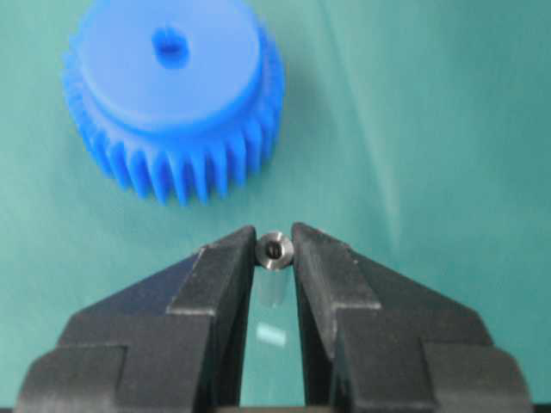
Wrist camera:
How far away from the viewer does the point at <62, 255> sit?
A. 0.122 m
B. 0.410 m
C. 0.224 m
Answer:
C. 0.224 m
How far is the point at <321, 13> from where the picture was taken?
A. 0.272 m
B. 0.163 m
Answer:
A. 0.272 m
camera to the point at <438, 201> distance pls
A. 0.247 m
B. 0.375 m
Answer:
A. 0.247 m
